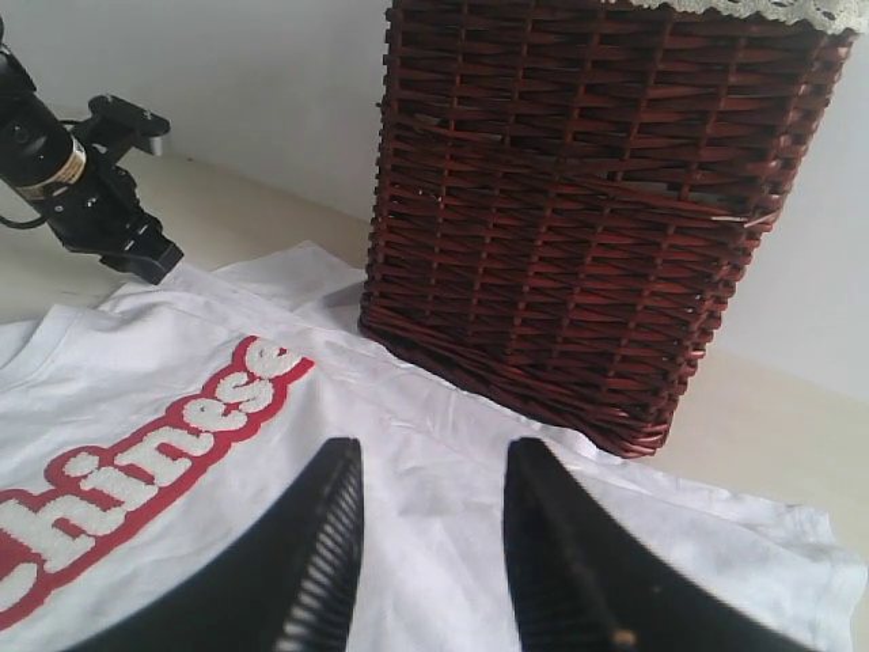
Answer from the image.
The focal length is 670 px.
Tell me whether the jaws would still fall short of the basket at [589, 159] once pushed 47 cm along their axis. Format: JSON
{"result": false}

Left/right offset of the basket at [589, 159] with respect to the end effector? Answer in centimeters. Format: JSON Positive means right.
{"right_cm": 10.5}

